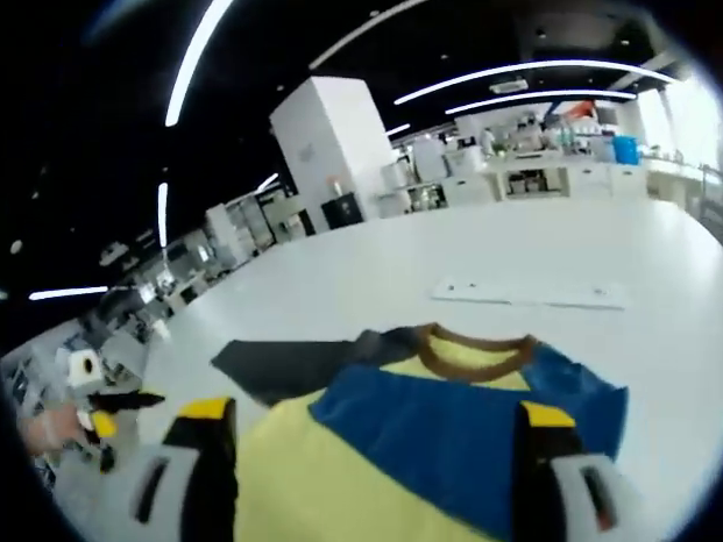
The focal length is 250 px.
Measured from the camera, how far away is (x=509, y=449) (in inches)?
4.76

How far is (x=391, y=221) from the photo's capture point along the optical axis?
3.245 feet

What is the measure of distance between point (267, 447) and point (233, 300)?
0.76 meters

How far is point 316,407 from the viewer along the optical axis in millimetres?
236

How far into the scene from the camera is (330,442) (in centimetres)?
18.9

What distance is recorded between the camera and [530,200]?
64.5 centimetres

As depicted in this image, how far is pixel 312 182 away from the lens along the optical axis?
3.04 m

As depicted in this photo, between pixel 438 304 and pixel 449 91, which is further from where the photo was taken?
pixel 449 91

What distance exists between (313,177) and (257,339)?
291.0 centimetres

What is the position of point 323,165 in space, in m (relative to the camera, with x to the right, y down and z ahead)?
(-0.483, -1.315, 2.820)

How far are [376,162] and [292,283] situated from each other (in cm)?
266.3

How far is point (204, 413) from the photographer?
7.5 centimetres

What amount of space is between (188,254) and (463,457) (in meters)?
6.69

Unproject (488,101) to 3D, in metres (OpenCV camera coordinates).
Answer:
(3.022, -4.268, 4.350)

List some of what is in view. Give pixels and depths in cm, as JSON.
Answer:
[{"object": "blue sleeve", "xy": [477, 421], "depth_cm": 15.8}, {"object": "flat white sheet", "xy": [530, 296], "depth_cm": 27.8}, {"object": "brown collar", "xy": [470, 343], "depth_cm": 24.9}]

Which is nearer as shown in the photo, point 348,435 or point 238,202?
point 348,435

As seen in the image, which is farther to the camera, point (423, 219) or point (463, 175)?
point (463, 175)

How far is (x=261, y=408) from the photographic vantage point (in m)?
0.27
